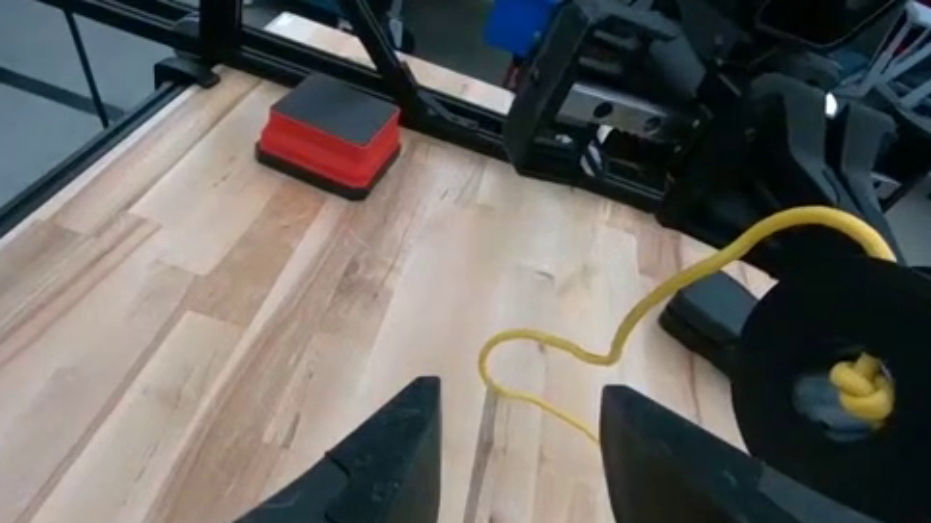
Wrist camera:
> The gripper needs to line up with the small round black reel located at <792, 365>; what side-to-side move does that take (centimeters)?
7.8 cm right
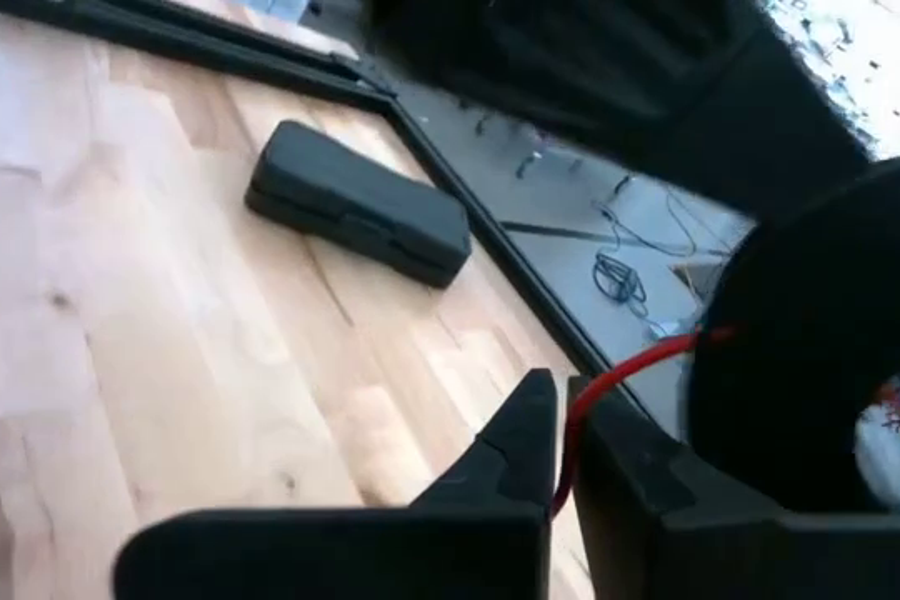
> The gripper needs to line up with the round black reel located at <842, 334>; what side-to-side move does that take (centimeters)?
4.5 cm right
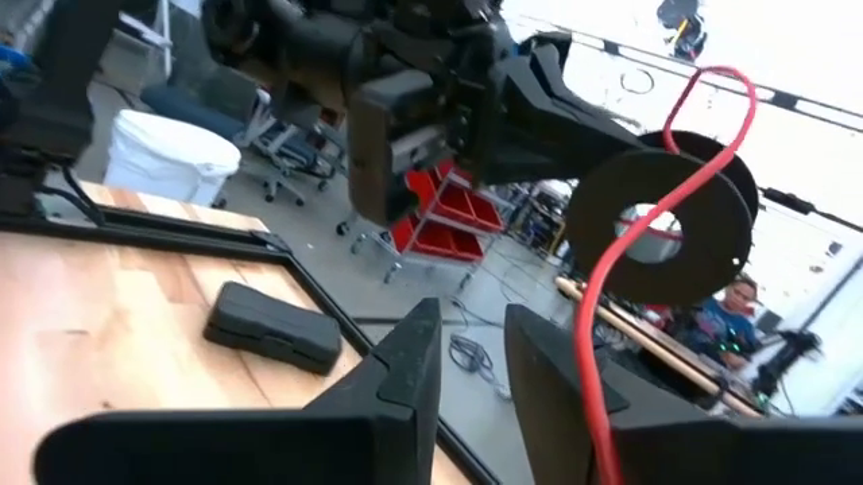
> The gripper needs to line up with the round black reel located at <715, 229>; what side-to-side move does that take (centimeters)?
9.2 cm right
